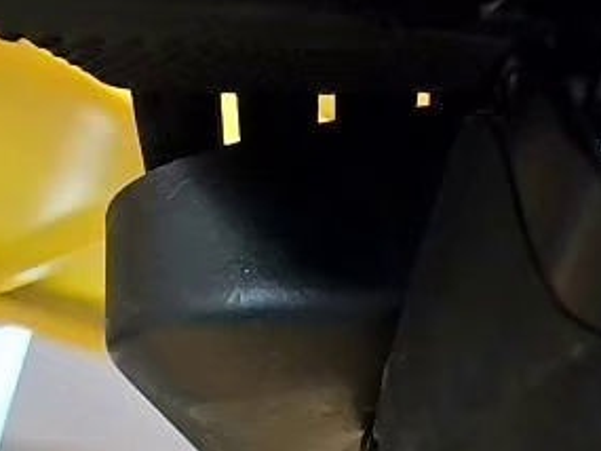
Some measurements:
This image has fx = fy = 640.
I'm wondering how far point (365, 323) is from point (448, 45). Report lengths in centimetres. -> 4 centimetres
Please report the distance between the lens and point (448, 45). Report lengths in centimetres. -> 7 centimetres
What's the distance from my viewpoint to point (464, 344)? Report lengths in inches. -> 3 inches
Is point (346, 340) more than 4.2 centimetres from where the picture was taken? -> yes
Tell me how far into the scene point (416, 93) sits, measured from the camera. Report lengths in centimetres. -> 8 centimetres
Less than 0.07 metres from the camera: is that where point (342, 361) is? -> no
